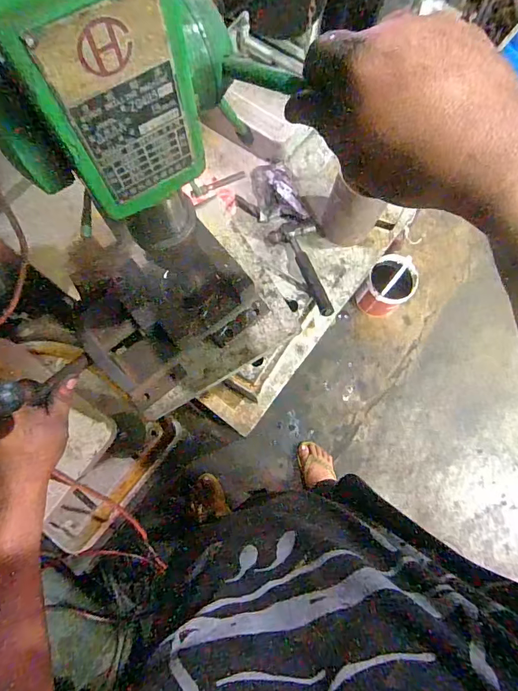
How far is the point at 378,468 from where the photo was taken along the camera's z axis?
1.468 meters

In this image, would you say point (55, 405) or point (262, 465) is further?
point (262, 465)

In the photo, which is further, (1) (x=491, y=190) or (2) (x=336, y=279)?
(2) (x=336, y=279)

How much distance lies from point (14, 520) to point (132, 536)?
60.2cm

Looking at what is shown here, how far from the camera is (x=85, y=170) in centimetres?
23.3

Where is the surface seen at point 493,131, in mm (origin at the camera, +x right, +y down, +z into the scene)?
(109, -100, 186)

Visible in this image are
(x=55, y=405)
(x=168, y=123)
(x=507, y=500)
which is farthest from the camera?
(x=507, y=500)

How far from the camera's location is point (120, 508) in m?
0.935

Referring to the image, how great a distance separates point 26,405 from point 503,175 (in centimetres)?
48.7

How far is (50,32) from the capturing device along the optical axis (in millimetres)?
160

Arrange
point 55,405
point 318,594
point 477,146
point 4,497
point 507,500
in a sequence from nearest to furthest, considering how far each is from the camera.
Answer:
point 477,146 < point 318,594 < point 4,497 < point 55,405 < point 507,500

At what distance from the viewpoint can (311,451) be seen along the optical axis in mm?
1461

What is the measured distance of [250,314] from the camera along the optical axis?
1.771ft

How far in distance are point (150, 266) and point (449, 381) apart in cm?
143.4

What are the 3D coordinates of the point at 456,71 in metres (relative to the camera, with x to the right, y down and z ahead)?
(0.095, -0.131, 0.191)

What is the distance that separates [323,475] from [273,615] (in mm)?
1173

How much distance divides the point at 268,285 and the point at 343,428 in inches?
42.71

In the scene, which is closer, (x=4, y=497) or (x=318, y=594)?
(x=318, y=594)

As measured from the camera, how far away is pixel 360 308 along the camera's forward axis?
1.650 meters

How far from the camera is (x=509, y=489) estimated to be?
1.484m

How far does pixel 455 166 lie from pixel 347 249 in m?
0.758

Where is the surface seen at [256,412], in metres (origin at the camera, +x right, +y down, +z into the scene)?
(-0.006, 0.140, 0.837)

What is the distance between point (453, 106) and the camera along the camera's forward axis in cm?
18.8
